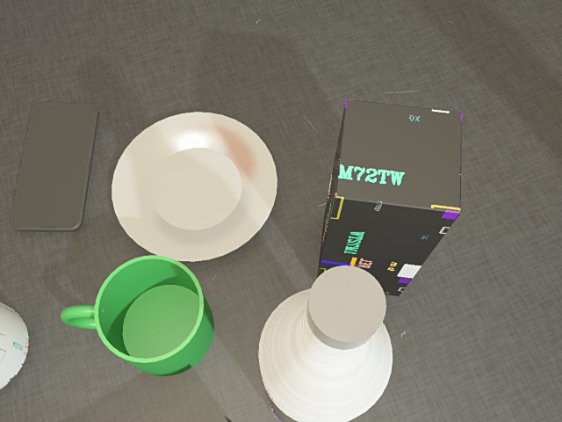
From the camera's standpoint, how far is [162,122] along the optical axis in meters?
0.587

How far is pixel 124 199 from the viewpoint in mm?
556

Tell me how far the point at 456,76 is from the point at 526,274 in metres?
0.225

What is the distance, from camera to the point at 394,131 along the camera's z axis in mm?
372

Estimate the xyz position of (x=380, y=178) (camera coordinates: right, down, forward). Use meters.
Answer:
(0.062, -0.020, 0.359)

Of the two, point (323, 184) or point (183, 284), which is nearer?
point (183, 284)

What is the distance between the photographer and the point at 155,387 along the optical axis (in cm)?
50.1

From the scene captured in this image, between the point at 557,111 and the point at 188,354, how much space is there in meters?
0.449

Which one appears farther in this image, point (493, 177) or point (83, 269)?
point (493, 177)

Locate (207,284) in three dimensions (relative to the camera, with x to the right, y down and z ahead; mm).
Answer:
(-68, 68, 537)

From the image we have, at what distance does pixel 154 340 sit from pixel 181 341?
0.024 metres

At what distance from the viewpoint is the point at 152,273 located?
49.8 centimetres

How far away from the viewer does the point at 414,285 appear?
0.537m

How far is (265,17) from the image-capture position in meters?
0.659

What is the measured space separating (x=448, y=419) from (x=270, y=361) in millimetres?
249

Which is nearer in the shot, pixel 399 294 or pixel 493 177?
pixel 399 294

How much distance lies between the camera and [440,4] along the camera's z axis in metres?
0.666
